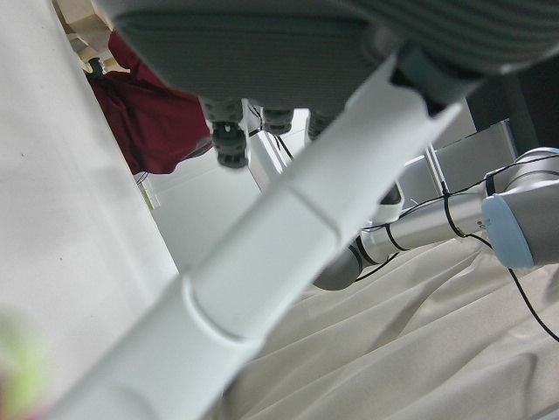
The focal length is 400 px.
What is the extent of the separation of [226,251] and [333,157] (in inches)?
1.15

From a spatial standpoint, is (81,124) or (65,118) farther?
(81,124)

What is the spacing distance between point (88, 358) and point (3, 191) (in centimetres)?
27.0

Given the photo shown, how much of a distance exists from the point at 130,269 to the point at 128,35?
89.9 cm

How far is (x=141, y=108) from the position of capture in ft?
4.640

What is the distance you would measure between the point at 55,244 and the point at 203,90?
0.640 m

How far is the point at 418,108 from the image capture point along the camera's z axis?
82mm

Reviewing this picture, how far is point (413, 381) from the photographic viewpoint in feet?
2.418

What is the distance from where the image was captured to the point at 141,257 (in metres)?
1.028

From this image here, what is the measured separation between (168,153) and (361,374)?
3.419ft

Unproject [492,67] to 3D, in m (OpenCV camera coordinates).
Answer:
(0.040, -0.026, 0.076)

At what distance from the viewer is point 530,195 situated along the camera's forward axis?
59.1 cm

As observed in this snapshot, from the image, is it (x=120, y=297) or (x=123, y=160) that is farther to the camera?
(x=123, y=160)

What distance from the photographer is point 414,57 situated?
7.9 centimetres

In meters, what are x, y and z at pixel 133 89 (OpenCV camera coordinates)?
(-0.515, -0.413, 1.407)

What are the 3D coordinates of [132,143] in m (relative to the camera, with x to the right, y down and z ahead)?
(-0.529, -0.229, 1.439)

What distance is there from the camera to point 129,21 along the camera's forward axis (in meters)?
0.092

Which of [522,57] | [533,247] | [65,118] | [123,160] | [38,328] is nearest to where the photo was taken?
[522,57]

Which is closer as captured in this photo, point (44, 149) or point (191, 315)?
point (191, 315)

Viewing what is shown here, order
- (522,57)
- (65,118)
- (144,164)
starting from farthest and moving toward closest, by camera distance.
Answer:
(144,164)
(65,118)
(522,57)

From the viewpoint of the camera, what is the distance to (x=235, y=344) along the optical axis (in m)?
0.082

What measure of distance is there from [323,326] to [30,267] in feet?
2.516

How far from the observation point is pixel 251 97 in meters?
0.108
